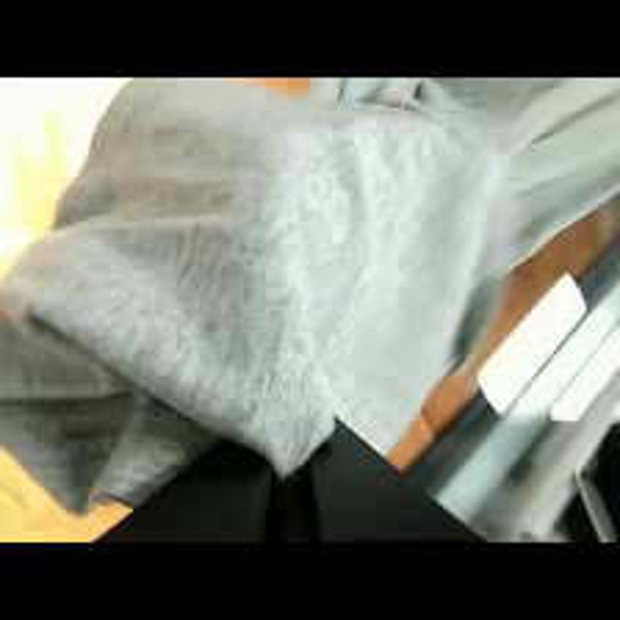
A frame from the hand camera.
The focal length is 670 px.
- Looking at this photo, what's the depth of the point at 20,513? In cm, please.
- 37.0 cm
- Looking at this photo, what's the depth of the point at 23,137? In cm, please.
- 35.5 cm
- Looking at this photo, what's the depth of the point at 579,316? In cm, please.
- 71.8 cm
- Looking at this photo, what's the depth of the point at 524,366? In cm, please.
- 66.5 cm
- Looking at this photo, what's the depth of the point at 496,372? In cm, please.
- 64.0 cm
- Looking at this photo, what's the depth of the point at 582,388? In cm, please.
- 72.4 cm
